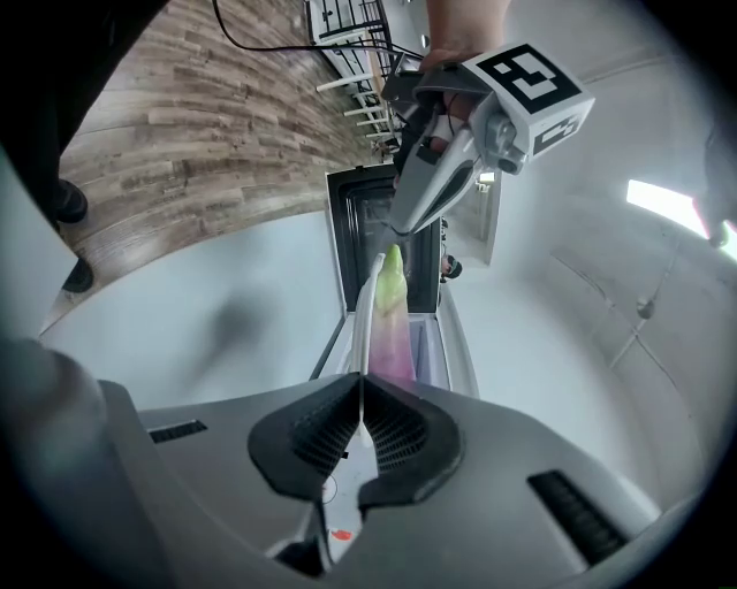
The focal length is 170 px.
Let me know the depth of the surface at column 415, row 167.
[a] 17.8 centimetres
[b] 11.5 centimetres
[b]
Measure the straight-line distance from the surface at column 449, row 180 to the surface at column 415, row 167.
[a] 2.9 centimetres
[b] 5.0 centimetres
[a]
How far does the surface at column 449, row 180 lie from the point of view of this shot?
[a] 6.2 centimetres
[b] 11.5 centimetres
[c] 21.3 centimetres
[b]
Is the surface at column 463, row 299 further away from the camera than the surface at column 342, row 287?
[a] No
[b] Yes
[b]
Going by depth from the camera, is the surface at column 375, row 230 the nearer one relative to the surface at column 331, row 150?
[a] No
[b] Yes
[b]
